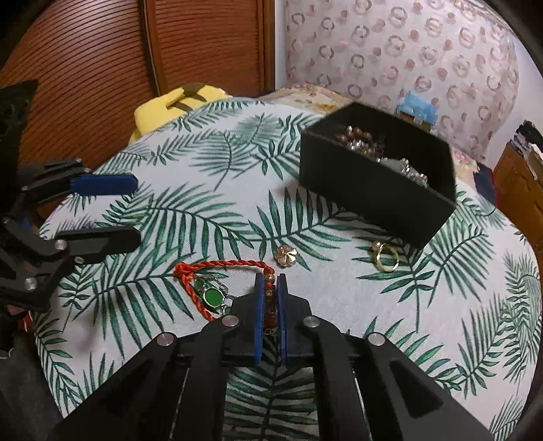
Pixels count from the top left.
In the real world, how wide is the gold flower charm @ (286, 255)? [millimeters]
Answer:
I'd say 16 mm.
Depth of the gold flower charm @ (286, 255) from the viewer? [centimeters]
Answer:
14.3 cm or so.
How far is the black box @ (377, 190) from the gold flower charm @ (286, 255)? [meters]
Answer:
About 0.082 m.
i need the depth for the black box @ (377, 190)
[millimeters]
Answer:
Depth: 137 mm.
